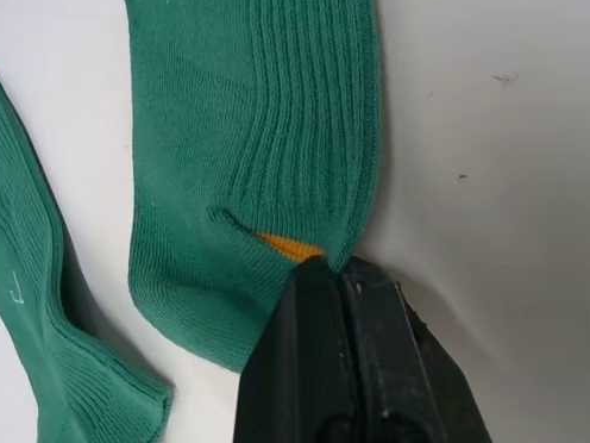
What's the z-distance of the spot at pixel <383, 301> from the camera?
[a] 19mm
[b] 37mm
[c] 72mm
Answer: [c]
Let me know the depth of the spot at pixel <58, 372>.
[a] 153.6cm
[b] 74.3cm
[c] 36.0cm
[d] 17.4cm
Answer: [d]
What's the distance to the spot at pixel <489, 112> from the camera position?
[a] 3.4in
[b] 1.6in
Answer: [a]
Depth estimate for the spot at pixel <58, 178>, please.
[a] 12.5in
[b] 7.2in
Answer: [b]
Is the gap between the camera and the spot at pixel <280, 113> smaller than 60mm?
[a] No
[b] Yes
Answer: [a]
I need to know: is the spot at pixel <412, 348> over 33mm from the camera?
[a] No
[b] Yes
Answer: [b]
